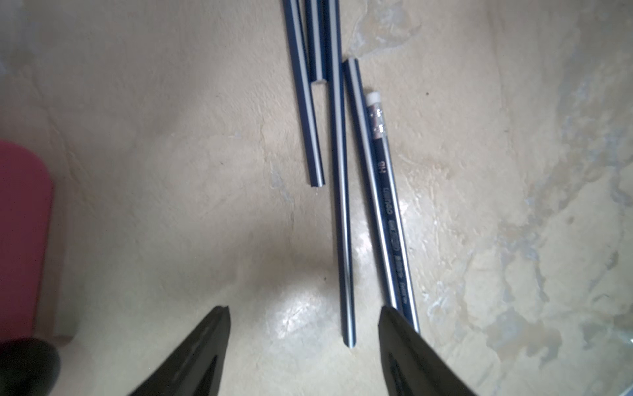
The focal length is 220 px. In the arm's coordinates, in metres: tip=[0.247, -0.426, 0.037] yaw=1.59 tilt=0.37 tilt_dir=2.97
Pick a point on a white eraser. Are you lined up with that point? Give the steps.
White eraser: pixel (372, 98)
Going straight down, the gripper lands at: (307, 295)
Offset right in the image ≈ 0.030 m
Offset up in the image ≈ 0.089 m
Image right, in the arm's axes = (cos(yaw), sin(yaw)) = (cos(1.59), sin(1.59)) = (-0.019, 1.000)
Image up, in the arm's axes = (-sin(yaw), cos(yaw)) = (-1.000, -0.019)
Move = offset right × image right + offset up × image up = 0.030 × (-0.019, 1.000) + 0.089 × (-1.000, -0.019) = (-0.090, 0.028) m
Goal = tip + move = (0.247, -0.426) + (-0.090, 0.028) = (0.157, -0.398) m
Length of the move = √((-0.090)² + 0.028²) = 0.094 m
Lined up (within 0.02 m)? 0.094 ≥ 0.02, so no
